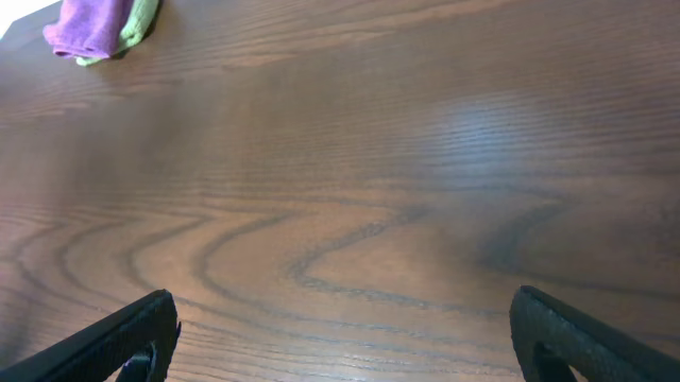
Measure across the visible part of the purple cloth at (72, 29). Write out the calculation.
Real span ~ 11.6 cm
Edge pixels: (44, 29), (120, 29)
Span in pixels = 120 - 44 = 76 px
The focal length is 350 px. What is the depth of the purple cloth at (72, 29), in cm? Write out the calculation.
Depth = focal length * real span / span in pixels = 350 * 11.6 / 76 = 53.4 cm
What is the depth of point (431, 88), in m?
0.277
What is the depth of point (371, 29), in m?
0.331
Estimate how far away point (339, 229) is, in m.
0.258
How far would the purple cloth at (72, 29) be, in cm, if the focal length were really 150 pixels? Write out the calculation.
Depth = focal length * real span / span in pixels = 150 * 11.6 / 76 = 22.9 cm
